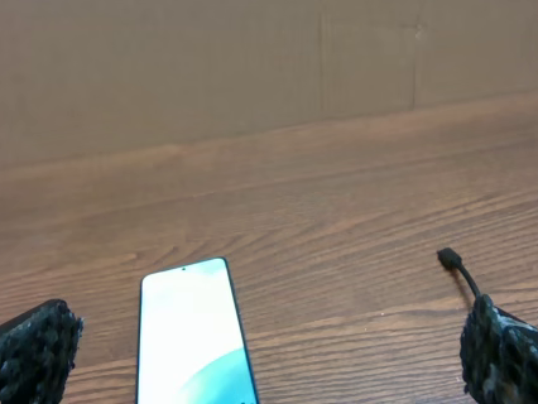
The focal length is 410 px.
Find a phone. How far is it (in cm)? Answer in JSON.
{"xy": [193, 365], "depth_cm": 27.5}
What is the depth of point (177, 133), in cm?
61.8
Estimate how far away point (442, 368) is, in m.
0.265
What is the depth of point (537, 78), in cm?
65.9
